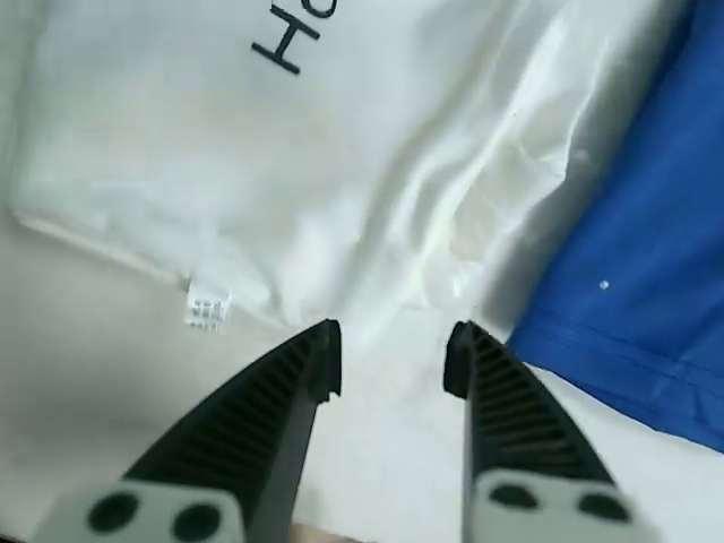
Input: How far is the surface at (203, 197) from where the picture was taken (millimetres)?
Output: 199 mm.
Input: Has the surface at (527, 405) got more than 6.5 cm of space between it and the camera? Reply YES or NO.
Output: YES.
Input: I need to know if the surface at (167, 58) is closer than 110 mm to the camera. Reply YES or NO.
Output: NO.
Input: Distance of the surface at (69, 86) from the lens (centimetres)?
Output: 18.7 cm or so.
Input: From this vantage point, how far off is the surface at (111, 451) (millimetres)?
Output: I'd estimate 226 mm.
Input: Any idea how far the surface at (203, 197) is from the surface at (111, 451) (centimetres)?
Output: It's about 12.3 cm.
